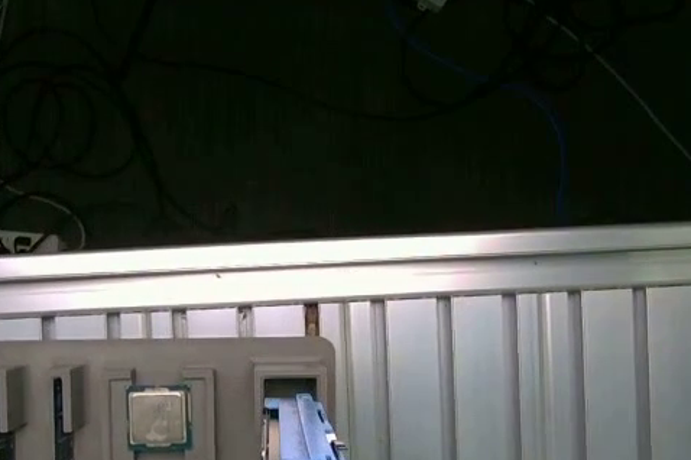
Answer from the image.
Prompt: Pushing it toward the image centre, which direction does the processor go: left or right?
Response: Right

Prompt: Would turning the camera right swing it away from or toward the processor?
Response: Away from

